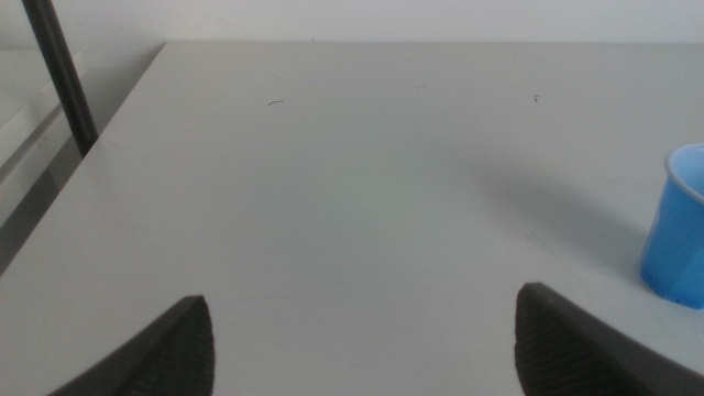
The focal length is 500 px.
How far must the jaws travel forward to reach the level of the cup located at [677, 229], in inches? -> 5.7 in
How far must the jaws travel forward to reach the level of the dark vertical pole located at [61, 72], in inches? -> 12.0 in
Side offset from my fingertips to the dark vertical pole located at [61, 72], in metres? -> left by 0.231 m
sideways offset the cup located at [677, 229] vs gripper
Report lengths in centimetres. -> right by 17.3 cm
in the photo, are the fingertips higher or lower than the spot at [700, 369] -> higher
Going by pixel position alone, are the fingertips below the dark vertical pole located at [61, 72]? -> yes
